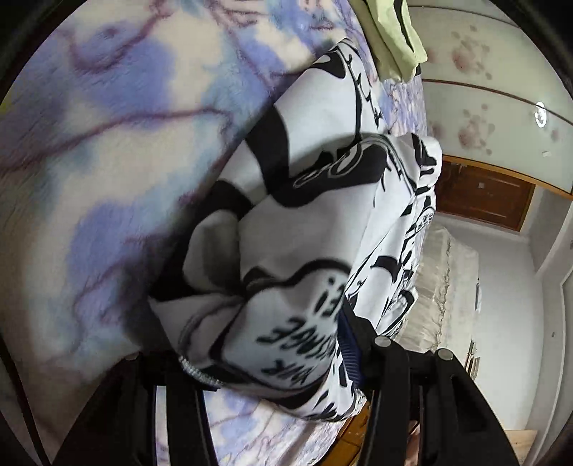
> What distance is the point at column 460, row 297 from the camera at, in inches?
Roughly 56.0 in.
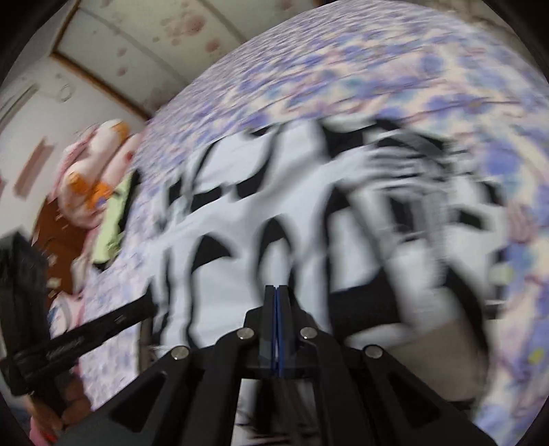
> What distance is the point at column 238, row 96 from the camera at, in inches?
Roughly 14.4 in.
